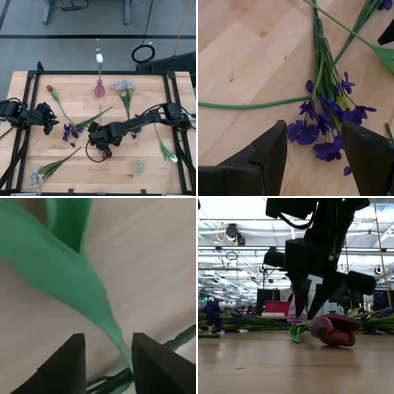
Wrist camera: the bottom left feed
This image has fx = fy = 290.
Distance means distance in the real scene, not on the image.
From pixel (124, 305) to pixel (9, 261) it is 64 mm.
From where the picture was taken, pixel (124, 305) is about 134 mm away.
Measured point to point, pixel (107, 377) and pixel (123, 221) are 81 mm apart.
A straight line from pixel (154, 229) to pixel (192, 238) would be 22 mm long.
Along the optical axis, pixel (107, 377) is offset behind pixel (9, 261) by 65 mm.
